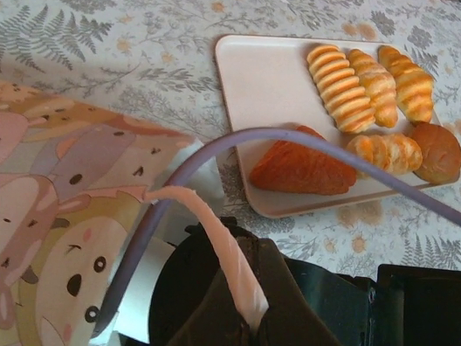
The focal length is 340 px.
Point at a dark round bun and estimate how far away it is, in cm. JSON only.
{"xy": [440, 153], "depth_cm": 49.8}
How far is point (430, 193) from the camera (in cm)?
52.3
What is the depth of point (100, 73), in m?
0.418
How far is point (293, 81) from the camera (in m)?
0.517
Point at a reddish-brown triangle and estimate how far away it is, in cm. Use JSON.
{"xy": [302, 172], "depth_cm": 41.2}
